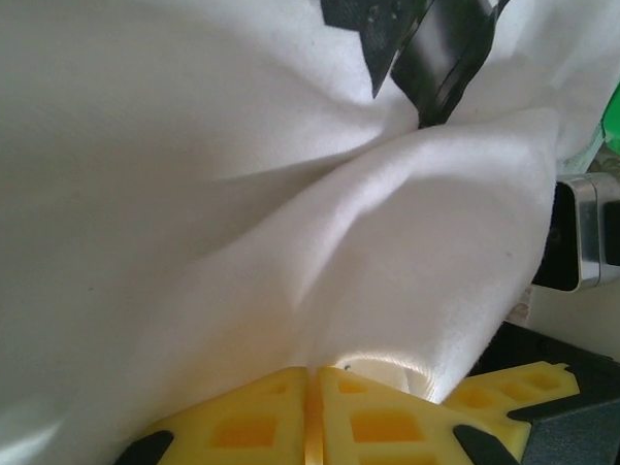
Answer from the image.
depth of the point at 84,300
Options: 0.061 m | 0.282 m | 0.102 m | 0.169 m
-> 0.061 m
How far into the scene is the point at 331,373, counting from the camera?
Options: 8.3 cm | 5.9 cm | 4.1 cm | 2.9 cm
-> 8.3 cm
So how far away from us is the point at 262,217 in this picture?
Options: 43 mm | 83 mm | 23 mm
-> 83 mm
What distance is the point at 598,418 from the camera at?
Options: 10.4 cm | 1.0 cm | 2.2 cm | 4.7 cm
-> 10.4 cm
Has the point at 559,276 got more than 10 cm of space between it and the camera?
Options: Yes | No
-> Yes
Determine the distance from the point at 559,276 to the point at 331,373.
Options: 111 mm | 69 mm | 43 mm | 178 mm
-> 111 mm
